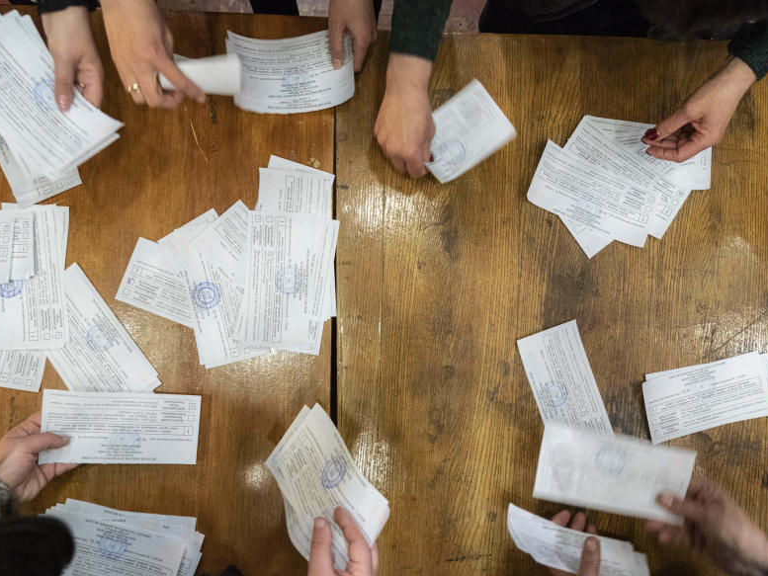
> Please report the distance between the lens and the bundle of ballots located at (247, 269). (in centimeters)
Its depth is about 95.4 centimeters.
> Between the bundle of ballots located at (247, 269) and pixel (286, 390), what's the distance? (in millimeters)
Best guess: 191 millimeters.
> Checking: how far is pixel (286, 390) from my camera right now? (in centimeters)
95.0 centimeters.
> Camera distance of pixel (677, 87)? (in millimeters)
Its depth is about 1022 millimeters.
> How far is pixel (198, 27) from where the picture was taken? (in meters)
I'd estimate 0.969 meters.
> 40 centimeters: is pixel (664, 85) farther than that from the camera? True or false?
True.
